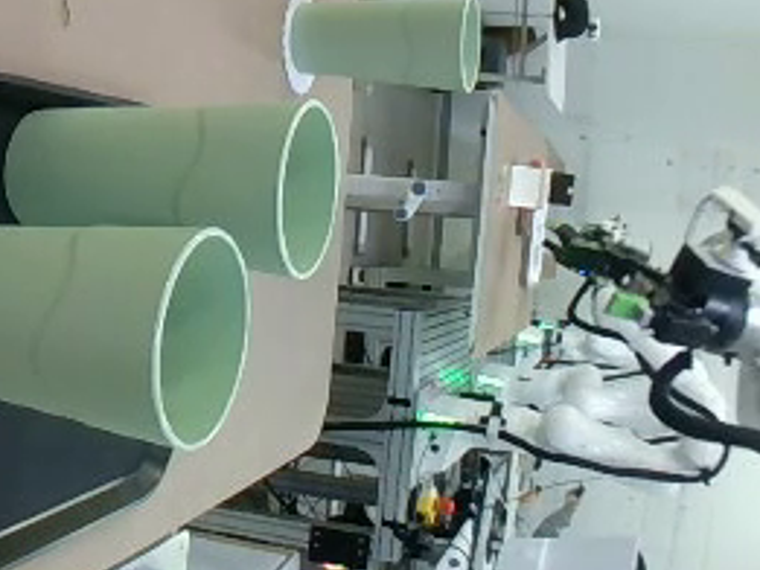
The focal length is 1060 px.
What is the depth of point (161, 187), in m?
0.488
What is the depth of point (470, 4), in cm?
85.7
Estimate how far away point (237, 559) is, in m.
2.350
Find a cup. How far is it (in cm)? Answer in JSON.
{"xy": [109, 330], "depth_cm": 37.3}
